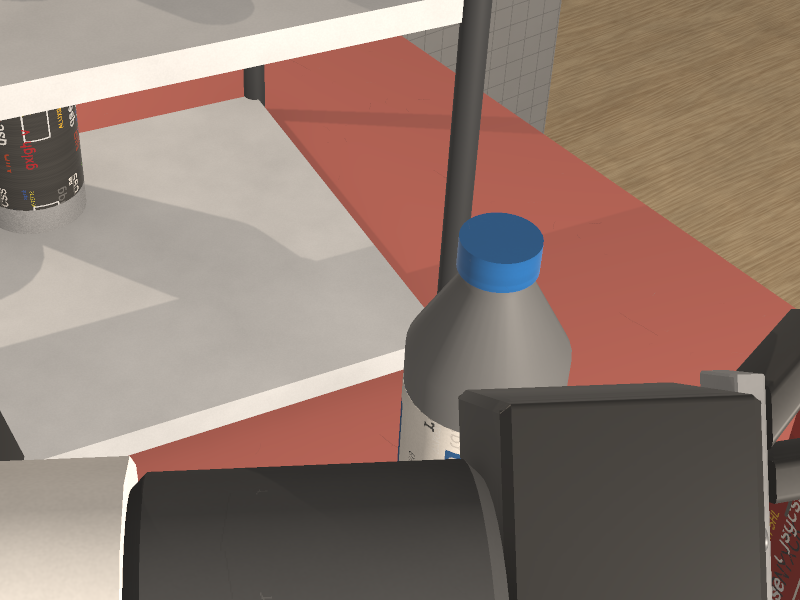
<question>Is the distance from the camera to point (x=551, y=380) greater than the distance to point (x=438, y=163)? True or false?</question>
<answer>false</answer>
<question>Is point (x=633, y=154) farther from the camera than point (x=62, y=548), or is it the other way around?</question>
<answer>Farther: point (x=633, y=154)</answer>
<question>How much distance separates the camera from point (x=544, y=481)?</question>
<answer>Point (x=544, y=481) sits about 248 millimeters away.</answer>
<question>In three-dimensional space, how far apart are point (x=633, y=154) and point (x=438, y=163)?</question>
<answer>1256 millimeters or so.</answer>
<question>Estimate the distance from the camera to point (x=770, y=595).</question>
<answer>Roughly 268 millimeters from the viewpoint.</answer>
<question>How far does the camera sit from point (x=495, y=51)?</question>
<answer>I'd estimate 1819 millimeters.</answer>
<question>Please compute the straight-line distance between point (x=770, y=595) and point (x=544, y=481).</question>
<answer>54 millimeters</answer>
